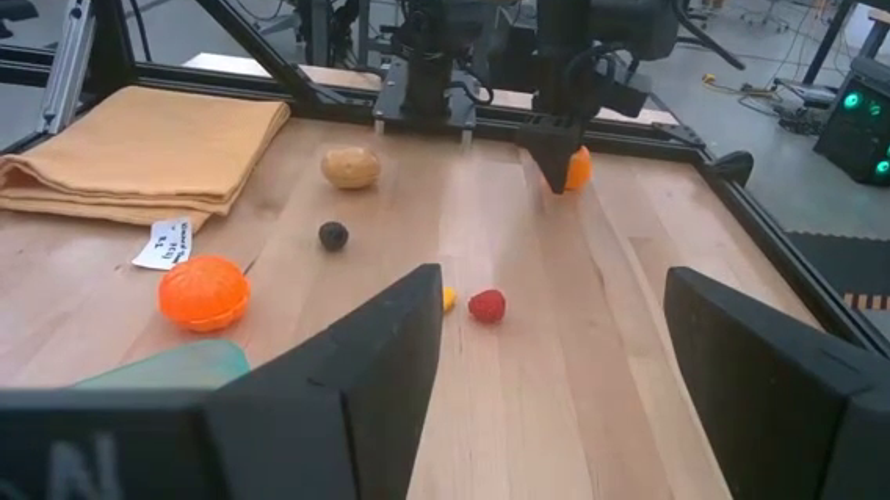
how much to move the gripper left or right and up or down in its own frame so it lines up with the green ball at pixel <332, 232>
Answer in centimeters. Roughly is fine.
15 centimeters left, 10 centimeters down
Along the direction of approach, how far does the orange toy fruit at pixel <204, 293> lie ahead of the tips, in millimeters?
184 millimeters
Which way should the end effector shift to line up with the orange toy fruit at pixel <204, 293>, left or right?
left
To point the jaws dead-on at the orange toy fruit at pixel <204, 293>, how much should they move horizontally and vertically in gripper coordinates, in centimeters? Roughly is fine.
20 centimeters left, 10 centimeters down
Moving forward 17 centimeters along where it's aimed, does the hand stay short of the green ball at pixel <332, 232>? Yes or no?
yes
